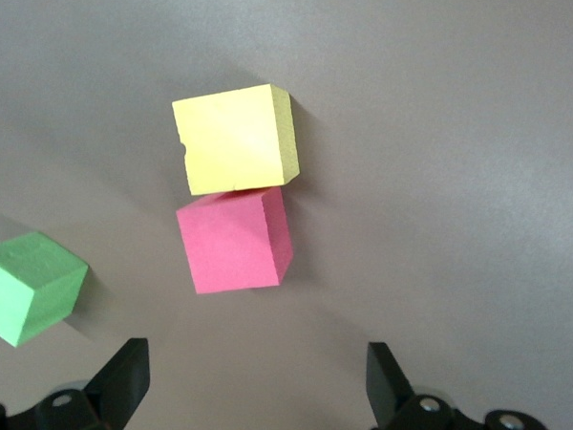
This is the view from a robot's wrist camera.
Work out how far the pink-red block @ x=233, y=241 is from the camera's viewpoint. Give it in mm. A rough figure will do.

237

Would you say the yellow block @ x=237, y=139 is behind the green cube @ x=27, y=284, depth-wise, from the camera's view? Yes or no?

no

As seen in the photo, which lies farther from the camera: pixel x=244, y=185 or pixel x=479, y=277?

pixel x=479, y=277

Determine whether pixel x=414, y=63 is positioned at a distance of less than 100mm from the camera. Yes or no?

no

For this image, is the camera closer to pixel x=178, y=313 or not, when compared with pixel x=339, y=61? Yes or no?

no

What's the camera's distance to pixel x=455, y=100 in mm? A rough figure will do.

248

